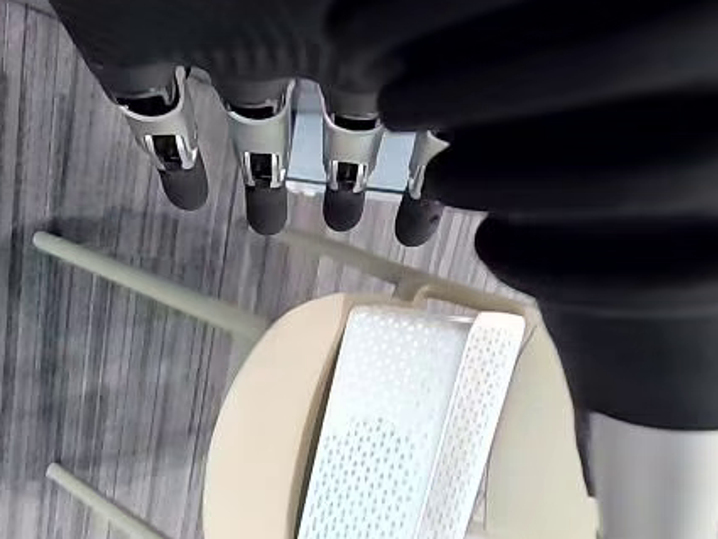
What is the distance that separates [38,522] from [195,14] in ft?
3.015

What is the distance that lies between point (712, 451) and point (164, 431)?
915 mm

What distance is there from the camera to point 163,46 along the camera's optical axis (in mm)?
87

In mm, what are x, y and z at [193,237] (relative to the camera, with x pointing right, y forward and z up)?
(-280, 873, 53)

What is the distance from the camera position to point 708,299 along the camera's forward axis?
6.8cm

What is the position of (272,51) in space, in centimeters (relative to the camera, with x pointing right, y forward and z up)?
(-1.3, 8.4, 3.4)

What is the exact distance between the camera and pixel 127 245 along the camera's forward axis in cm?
79.6

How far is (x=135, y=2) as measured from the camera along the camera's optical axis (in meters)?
0.080

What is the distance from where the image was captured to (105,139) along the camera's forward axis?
74.6 centimetres

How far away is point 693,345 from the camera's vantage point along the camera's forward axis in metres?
0.073

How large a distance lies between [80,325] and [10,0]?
0.415m

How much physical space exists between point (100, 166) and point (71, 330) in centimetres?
24.2

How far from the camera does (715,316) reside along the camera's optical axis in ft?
0.230

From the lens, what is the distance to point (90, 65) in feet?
0.317

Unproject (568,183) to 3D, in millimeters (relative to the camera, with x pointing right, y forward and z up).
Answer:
(25, 62, 10)

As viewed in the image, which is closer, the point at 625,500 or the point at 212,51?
the point at 212,51

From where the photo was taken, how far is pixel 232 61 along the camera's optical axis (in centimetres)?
8.8

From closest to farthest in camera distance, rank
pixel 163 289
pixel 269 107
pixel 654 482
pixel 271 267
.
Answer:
pixel 654 482 → pixel 269 107 → pixel 163 289 → pixel 271 267

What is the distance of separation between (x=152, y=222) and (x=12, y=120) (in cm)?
22.5

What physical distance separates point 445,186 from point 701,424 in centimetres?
6.2

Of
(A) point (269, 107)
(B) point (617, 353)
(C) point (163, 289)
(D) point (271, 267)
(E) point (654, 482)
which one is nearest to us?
(B) point (617, 353)

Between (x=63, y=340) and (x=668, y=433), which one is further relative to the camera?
(x=63, y=340)

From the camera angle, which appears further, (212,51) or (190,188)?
(190,188)
